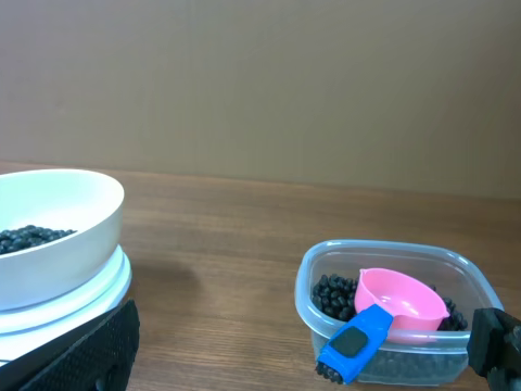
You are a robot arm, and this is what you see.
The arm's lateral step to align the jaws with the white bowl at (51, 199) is 27.7 cm left.
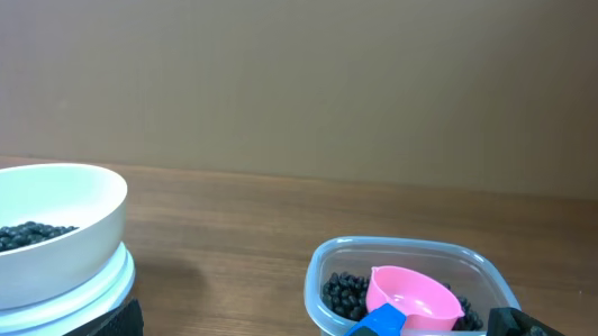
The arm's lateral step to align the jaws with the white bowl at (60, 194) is 27.0 cm left.
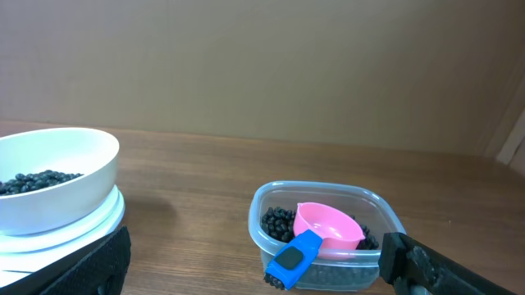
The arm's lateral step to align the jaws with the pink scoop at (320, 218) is 7.0 cm right.
